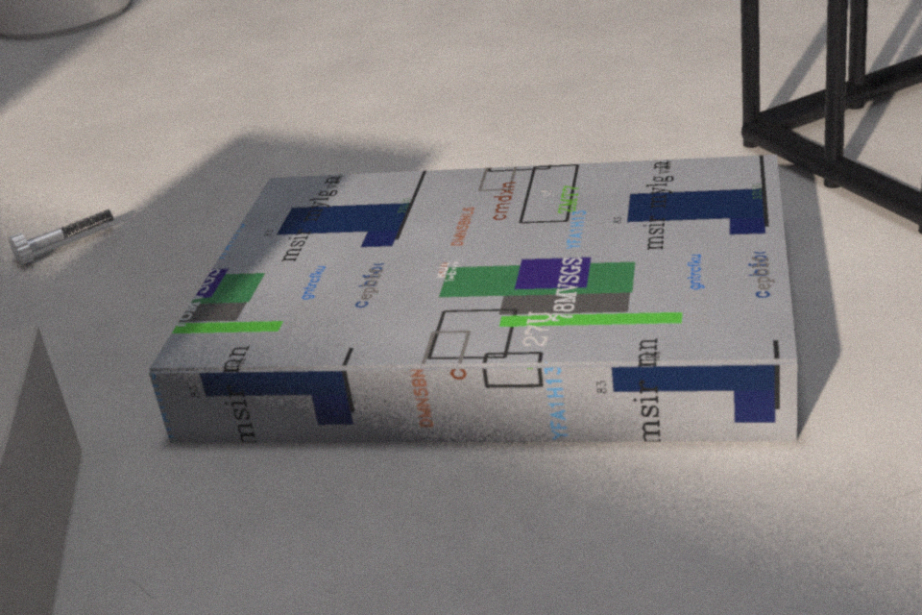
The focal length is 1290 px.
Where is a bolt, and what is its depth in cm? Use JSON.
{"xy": [54, 236], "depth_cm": 48.3}
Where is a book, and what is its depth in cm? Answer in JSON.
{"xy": [496, 309], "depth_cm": 36.3}
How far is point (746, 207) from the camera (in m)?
0.40
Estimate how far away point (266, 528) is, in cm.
33.4
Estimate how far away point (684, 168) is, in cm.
42.3
